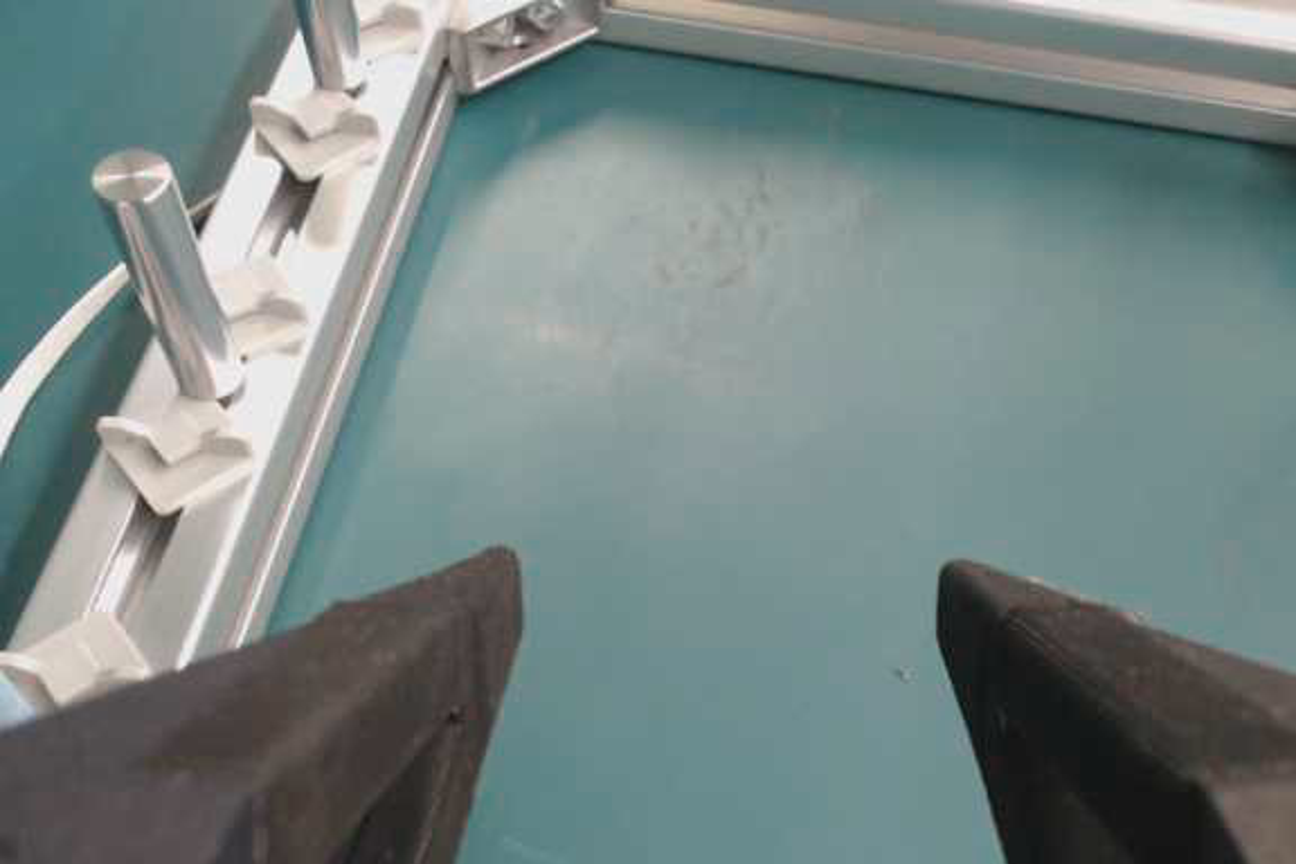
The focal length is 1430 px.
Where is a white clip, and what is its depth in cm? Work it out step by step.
Location: (183, 455)
Endpoints: (127, 472), (230, 420)
Size in pixels = √((230 - 127)² + (472 - 420)²) = 115 px
True size ≈ 1.9 cm
Distance from the camera = focal length · true size / size in pixels = 1430 · 1.9 / 115 = 23.6 cm
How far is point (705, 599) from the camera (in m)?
0.279
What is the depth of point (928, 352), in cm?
31.3
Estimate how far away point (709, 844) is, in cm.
25.4
